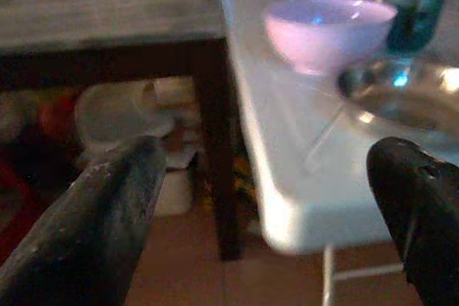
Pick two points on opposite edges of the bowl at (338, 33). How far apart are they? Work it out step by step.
True size ≈ 12.0 cm
Edge pixels: (269, 38), (389, 31)
Apparent size = √((389 - 269)² + (38 - 31)²) = 120 px
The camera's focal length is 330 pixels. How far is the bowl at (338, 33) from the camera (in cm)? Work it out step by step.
Distance = focal length · true size / apparent size = 330 · 12.0 / 120 = 33.0 cm
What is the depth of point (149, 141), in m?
0.091
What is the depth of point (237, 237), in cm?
89.1
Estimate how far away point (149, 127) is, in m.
0.993
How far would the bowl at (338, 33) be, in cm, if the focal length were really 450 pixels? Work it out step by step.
Distance = focal length · true size / apparent size = 450 · 12.0 / 120 = 45.0 cm
